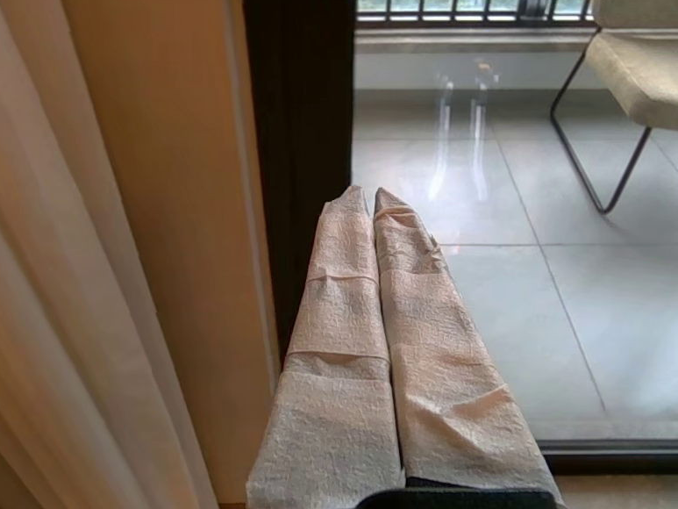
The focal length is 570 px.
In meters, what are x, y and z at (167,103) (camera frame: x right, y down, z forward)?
(-0.157, -0.136, 0.517)

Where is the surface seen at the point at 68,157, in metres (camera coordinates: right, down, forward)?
(-0.231, -0.082, 0.481)

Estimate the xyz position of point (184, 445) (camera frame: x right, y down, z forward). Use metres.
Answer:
(-0.212, 0.263, 0.781)

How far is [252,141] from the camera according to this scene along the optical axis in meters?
0.630

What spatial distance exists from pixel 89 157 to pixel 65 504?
445 mm

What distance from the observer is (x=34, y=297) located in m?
0.511

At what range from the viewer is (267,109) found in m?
0.609

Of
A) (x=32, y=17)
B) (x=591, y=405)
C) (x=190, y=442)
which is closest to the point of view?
(x=32, y=17)

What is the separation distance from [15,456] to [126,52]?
0.487 meters

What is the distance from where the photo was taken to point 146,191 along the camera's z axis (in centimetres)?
58.0

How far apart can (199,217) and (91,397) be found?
0.227m

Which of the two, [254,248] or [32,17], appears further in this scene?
[254,248]

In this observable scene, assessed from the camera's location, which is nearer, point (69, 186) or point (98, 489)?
point (69, 186)

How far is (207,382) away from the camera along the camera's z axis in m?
0.794

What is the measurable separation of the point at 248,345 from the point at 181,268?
15.3 centimetres

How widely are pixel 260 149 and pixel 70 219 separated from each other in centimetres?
22.8

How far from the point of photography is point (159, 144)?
0.544m

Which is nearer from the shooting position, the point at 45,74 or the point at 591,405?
the point at 45,74

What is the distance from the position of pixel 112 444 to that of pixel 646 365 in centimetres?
119.2

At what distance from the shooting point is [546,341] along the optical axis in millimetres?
1389

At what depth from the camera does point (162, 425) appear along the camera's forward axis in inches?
26.66

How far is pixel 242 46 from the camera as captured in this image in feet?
1.799

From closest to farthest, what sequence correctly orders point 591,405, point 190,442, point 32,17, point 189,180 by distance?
point 32,17 → point 189,180 → point 190,442 → point 591,405
